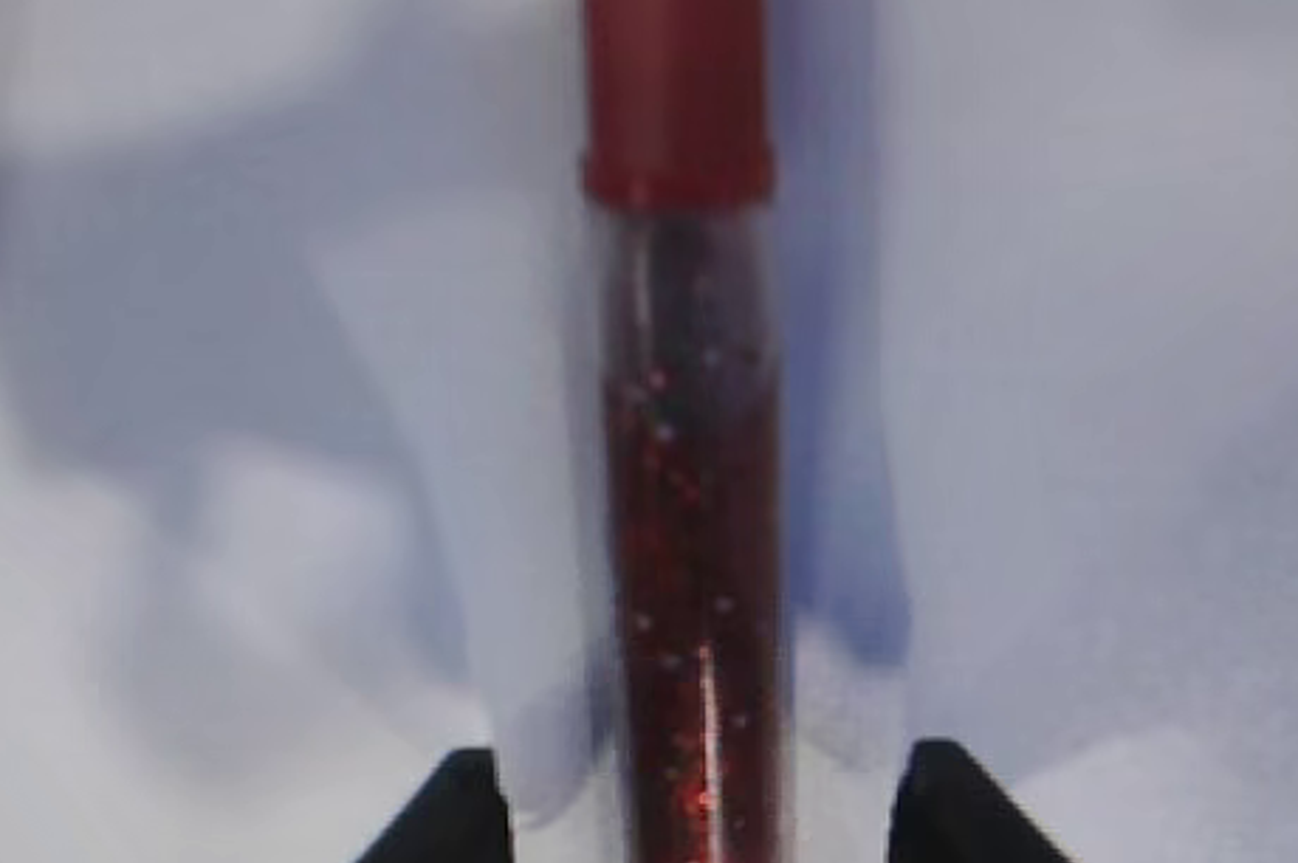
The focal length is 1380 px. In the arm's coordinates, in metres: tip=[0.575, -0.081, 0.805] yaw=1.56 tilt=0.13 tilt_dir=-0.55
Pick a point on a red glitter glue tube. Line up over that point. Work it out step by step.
Red glitter glue tube: pixel (692, 579)
Spot straight below the gripper: (692, 785)
Error right in the image ~ 0.000 m
Error up in the image ~ 0.023 m
Image right, in the arm's axes = (cos(yaw), sin(yaw)) = (cos(1.56), sin(1.56)) = (0.011, 1.000)
Image up, in the arm's axes = (-sin(yaw), cos(yaw)) = (-1.000, 0.011)
Move = error right * image right + error up * image up = 0.000 * (0.011, 1.000) + 0.023 * (-1.000, 0.011) = (-0.023, 0.000) m
Goal = tip + move = (0.575, -0.081) + (-0.023, 0.000) = (0.552, -0.081) m
Distance to move = sqrt((-0.023)**2 + 0.000**2) = 0.023 m
Already lined up (within 0.02 m)? 0.023 >= 0.02, so no
